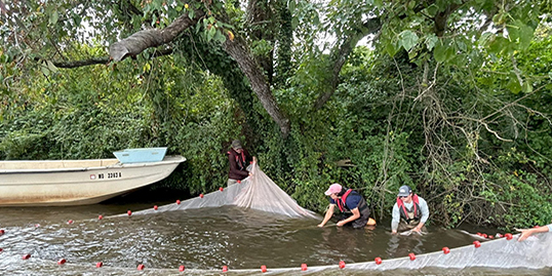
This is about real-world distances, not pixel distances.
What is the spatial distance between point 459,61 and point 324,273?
256 centimetres

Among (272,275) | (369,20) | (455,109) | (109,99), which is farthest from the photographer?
(109,99)

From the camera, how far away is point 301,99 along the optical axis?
594 cm

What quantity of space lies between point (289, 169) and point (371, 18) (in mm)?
3440

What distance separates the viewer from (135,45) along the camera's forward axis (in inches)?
128

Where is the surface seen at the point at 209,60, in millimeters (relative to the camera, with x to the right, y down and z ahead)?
(-1249, -1441, 5909)

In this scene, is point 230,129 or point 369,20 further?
point 230,129

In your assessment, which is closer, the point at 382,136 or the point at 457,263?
the point at 457,263

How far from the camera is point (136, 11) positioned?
522cm

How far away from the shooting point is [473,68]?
3760 millimetres

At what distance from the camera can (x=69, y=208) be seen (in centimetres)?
666

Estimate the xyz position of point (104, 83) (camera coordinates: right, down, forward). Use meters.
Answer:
(-3.48, -1.09, 6.24)

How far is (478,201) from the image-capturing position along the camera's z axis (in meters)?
5.31

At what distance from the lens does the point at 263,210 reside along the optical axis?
6.15m

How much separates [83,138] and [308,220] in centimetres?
685

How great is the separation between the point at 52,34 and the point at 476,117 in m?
6.44

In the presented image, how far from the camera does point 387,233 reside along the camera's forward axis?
5.16 metres

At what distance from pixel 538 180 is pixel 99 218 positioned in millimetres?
7435

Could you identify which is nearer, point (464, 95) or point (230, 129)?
point (464, 95)

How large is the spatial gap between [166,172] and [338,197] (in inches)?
150

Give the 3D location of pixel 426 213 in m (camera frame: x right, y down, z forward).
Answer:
(2.17, 1.12, 4.82)

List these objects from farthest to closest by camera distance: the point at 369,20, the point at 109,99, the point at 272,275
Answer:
1. the point at 109,99
2. the point at 369,20
3. the point at 272,275

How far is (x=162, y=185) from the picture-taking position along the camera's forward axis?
8357 mm
